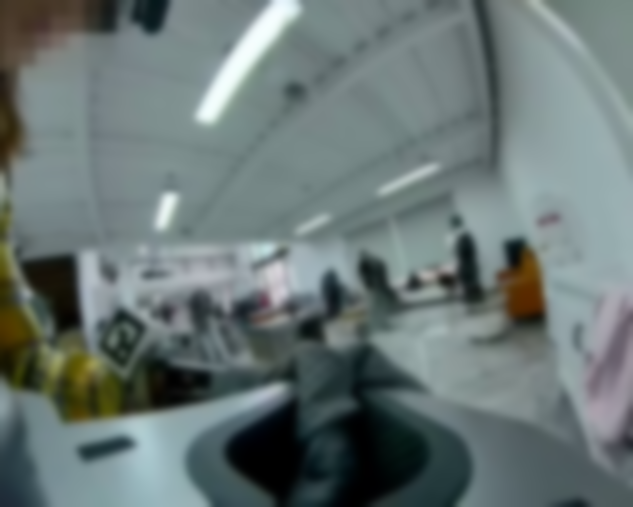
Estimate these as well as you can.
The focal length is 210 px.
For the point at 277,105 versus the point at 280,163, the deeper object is the point at 280,163.
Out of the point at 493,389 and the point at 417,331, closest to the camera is the point at 493,389.
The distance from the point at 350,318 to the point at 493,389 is 3.1 meters.
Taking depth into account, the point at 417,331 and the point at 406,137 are 3.1 meters apart.
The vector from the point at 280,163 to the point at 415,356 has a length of 3.2 meters.
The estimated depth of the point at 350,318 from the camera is 4.0 meters.
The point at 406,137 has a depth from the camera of 2.9 meters.
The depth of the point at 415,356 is 2.0 meters.
